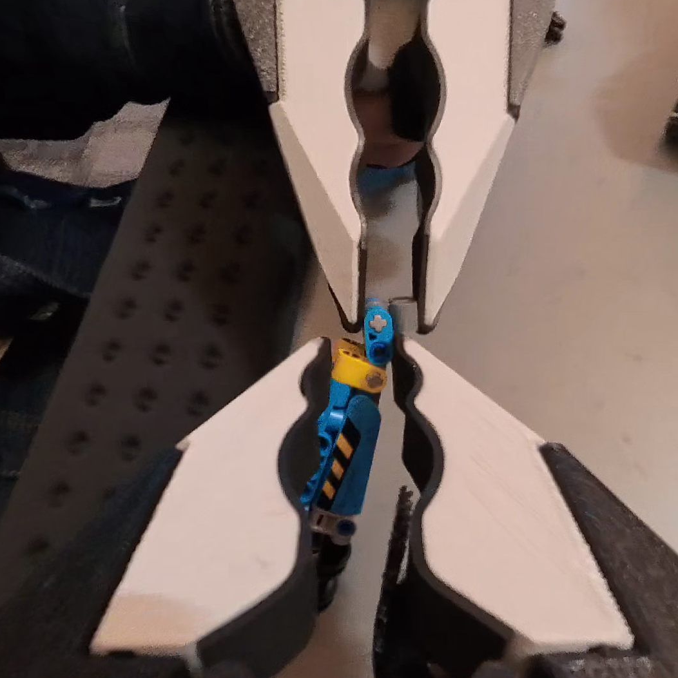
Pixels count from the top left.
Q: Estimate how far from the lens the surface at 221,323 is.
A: 0.233 m
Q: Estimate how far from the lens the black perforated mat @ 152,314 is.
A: 0.241 m
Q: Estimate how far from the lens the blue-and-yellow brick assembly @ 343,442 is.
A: 0.144 m
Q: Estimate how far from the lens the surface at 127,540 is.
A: 0.076 m
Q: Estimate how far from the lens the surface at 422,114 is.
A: 0.181 m
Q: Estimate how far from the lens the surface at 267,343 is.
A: 0.232 m
